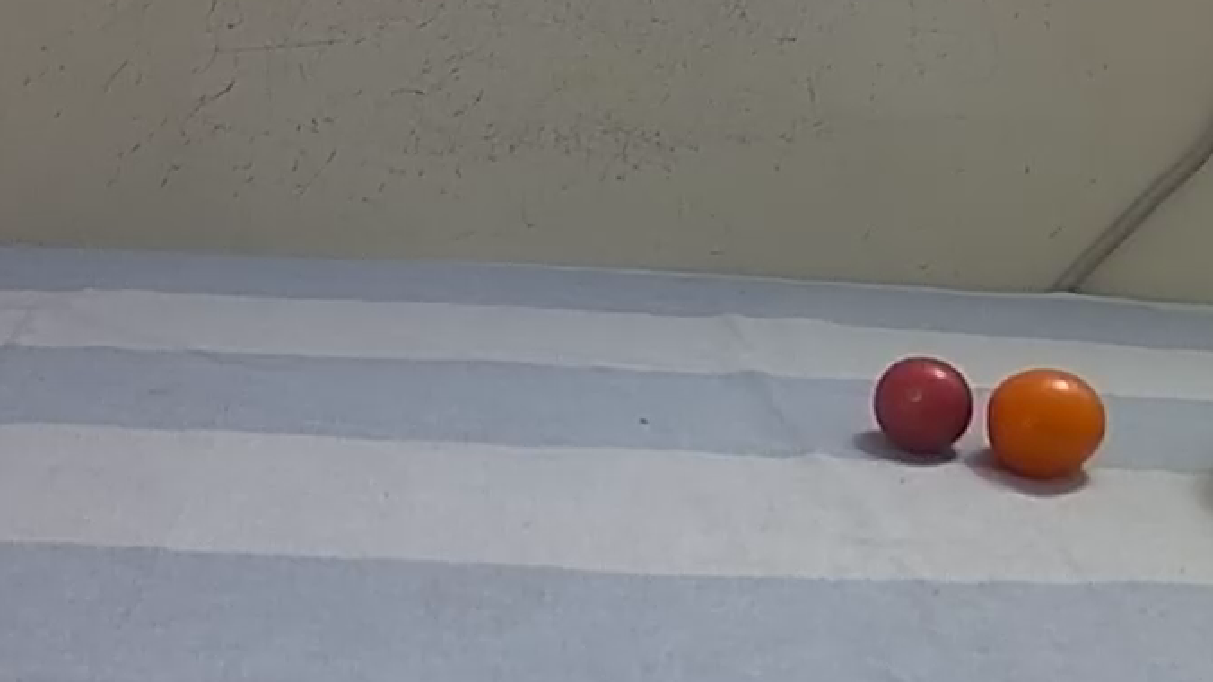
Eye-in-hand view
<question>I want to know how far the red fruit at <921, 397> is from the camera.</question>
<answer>32.6 centimetres</answer>
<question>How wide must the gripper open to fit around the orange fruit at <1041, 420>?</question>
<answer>2.9 centimetres</answer>
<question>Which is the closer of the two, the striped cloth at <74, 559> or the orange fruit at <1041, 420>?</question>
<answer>the striped cloth</answer>
